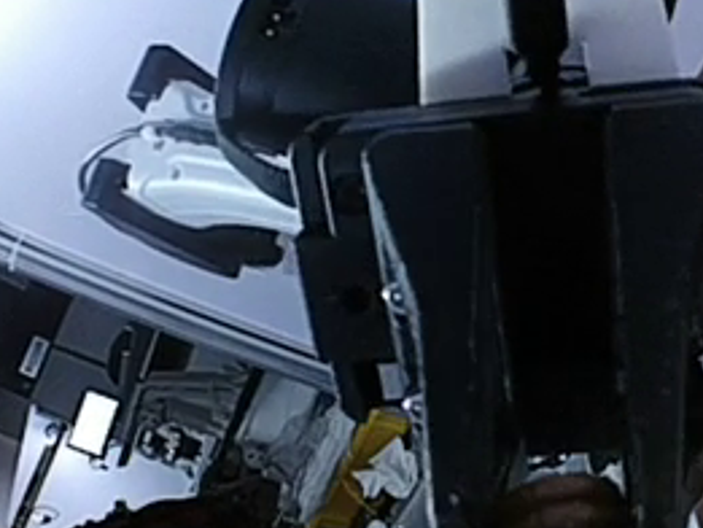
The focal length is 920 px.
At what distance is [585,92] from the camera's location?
0.161 m

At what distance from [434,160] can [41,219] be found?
84.6cm

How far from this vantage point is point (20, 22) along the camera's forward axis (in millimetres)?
817

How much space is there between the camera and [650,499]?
93mm

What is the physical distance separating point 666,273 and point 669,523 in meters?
0.035

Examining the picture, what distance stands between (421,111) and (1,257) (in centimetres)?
86.8

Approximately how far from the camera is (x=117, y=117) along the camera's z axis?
2.810ft

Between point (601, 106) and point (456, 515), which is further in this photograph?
point (601, 106)

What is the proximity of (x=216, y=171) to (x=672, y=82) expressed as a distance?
27.2cm

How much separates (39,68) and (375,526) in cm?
69.7

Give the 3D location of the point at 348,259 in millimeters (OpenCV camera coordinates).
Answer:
(0, -1, 179)

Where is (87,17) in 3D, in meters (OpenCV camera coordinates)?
(-0.251, -0.223, 0.811)

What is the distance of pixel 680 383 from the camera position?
0.330 feet

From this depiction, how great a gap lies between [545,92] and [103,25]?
2.381 ft

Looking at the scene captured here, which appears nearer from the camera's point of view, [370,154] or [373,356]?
[370,154]

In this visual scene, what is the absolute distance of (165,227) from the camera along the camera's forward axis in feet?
1.552

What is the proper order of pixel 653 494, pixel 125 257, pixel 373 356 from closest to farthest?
pixel 653 494 < pixel 373 356 < pixel 125 257

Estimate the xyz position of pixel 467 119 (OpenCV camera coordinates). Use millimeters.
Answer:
(20, -25, 155)

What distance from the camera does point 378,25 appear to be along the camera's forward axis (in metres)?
0.233

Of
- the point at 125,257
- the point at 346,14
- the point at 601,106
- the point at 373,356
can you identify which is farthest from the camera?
the point at 125,257

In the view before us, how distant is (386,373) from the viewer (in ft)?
0.619

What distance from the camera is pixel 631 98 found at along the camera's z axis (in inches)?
5.88
